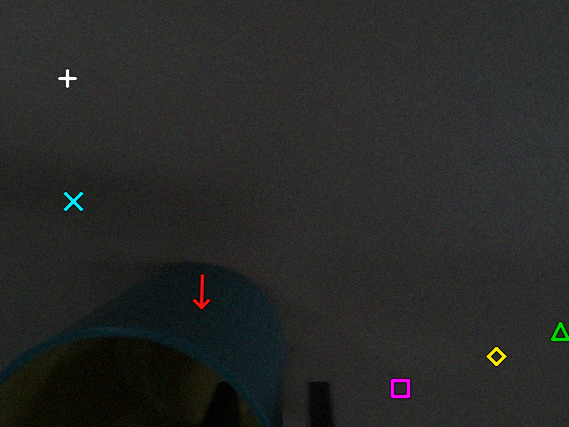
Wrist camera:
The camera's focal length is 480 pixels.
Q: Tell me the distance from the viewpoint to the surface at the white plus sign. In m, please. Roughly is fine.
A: 0.20m
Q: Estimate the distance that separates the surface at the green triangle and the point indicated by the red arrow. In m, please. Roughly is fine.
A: 0.16m
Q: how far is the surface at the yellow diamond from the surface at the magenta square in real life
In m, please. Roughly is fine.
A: 0.05m
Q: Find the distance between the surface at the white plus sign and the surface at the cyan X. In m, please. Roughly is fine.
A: 0.05m
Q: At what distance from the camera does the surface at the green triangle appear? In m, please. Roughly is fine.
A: 0.21m
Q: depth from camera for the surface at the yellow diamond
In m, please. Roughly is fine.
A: 0.21m
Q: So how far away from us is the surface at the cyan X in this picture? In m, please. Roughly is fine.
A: 0.20m
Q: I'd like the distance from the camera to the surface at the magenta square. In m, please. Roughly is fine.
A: 0.21m
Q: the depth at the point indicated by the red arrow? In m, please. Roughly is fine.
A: 0.15m
